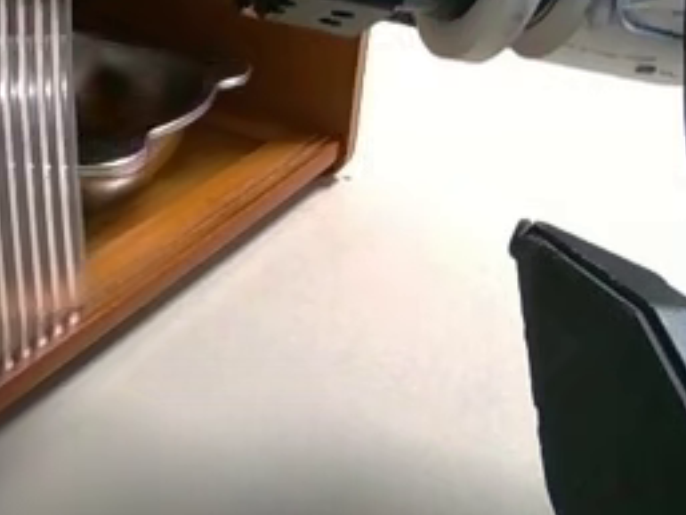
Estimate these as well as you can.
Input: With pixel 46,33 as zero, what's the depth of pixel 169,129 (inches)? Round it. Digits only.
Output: 5
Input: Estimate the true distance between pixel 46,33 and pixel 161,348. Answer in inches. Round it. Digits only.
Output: 5
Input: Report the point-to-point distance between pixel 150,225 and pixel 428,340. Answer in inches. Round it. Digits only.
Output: 4
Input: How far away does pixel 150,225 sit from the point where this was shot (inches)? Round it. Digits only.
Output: 16
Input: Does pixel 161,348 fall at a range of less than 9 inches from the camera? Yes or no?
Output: no
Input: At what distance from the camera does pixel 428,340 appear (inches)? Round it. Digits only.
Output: 16
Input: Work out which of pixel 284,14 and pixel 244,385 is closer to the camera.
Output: pixel 284,14
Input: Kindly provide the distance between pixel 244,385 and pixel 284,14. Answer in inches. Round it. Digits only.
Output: 5
